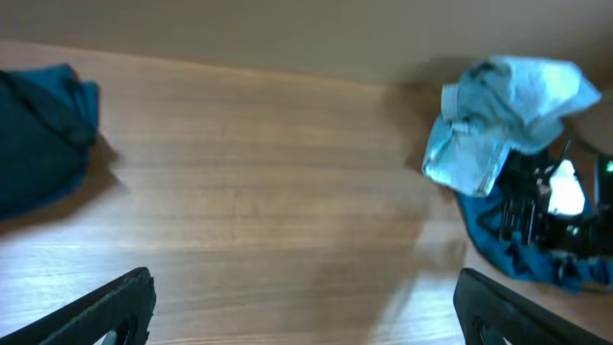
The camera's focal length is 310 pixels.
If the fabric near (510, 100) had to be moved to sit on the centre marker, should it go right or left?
Left

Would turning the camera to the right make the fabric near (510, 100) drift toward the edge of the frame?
No

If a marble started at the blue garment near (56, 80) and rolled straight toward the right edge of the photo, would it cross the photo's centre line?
Yes

